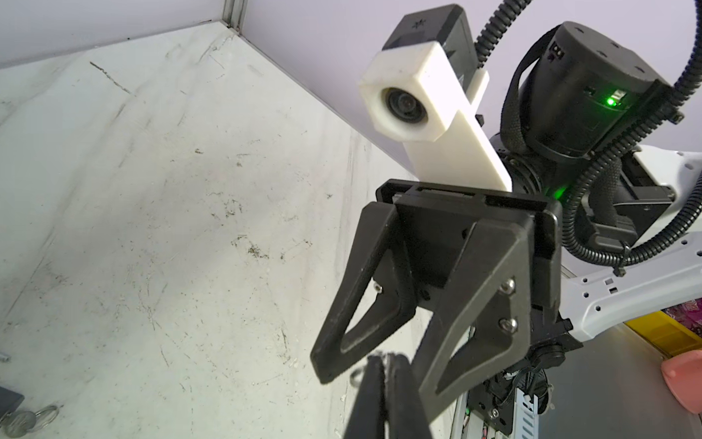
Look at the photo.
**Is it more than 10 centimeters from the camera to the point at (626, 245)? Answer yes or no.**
Yes

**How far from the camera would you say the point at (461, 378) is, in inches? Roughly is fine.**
About 5 inches from the camera.

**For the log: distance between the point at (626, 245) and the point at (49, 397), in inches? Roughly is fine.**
About 18 inches.

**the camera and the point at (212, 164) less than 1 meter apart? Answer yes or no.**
Yes

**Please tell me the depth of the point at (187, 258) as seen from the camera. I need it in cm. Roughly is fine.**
Its depth is about 43 centimeters.

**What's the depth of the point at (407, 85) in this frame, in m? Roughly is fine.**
Somewhere near 0.12 meters.

